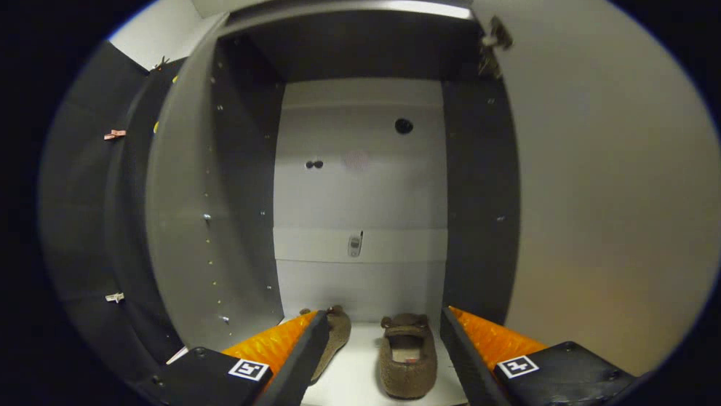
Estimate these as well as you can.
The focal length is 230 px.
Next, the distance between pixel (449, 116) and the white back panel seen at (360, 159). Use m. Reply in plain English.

Around 0.200 m, point to point.

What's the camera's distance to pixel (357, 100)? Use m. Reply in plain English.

Close to 0.446 m.

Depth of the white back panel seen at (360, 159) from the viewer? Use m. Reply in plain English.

Estimated at 0.444 m.

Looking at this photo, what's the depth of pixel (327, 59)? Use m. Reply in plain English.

I'd estimate 0.370 m.

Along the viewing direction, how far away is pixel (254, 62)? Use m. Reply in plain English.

Depth: 0.309 m.

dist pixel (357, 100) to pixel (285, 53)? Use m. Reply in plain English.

Close to 0.195 m.

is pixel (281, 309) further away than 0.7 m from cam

No.

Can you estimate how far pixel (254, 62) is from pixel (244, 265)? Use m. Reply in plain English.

0.401 m or so.

